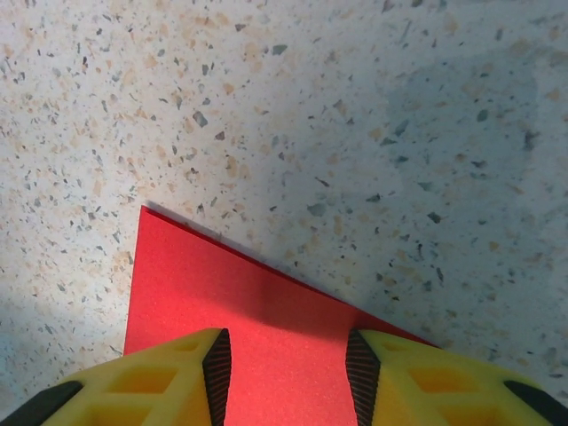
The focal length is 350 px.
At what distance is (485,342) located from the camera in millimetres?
80

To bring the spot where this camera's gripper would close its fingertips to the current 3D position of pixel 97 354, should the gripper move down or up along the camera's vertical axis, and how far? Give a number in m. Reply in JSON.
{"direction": "down", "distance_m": 0.022}

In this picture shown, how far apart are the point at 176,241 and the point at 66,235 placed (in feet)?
0.173

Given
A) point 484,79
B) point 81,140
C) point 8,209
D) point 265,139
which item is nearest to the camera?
point 484,79

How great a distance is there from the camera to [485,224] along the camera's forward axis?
0.241ft

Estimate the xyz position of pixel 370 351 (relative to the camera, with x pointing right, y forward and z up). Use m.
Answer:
(0.018, 0.075, -0.029)

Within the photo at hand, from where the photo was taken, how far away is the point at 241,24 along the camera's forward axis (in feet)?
0.273

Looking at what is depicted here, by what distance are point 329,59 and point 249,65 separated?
0.020 metres

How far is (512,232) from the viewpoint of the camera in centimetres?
7.2

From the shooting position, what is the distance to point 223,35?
86mm

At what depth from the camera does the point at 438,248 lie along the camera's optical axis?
7.9 centimetres

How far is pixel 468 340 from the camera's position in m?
0.081

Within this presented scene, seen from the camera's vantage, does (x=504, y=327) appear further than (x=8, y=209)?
No

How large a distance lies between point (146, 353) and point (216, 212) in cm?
4.1

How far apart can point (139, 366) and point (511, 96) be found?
0.091m

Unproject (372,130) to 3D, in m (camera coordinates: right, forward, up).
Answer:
(0.020, 0.078, 0.019)

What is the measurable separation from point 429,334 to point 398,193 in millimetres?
36

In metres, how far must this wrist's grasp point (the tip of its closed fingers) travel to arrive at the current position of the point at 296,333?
0.006

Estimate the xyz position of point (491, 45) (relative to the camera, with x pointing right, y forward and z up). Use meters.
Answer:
(0.039, 0.066, 0.033)

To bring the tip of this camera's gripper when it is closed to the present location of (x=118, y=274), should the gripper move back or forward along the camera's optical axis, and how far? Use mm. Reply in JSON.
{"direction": "forward", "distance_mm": 30}

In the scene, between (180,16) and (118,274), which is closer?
(180,16)

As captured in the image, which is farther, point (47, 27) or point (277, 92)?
point (47, 27)

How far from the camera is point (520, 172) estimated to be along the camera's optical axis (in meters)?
0.069

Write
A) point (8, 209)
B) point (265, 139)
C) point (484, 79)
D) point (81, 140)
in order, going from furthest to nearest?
point (8, 209) → point (81, 140) → point (265, 139) → point (484, 79)

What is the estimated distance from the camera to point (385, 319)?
0.088 m

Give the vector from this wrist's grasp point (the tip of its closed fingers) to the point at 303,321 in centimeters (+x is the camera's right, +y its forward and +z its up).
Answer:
(0.4, 0.4, 0.5)

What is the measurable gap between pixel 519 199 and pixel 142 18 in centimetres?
10.3
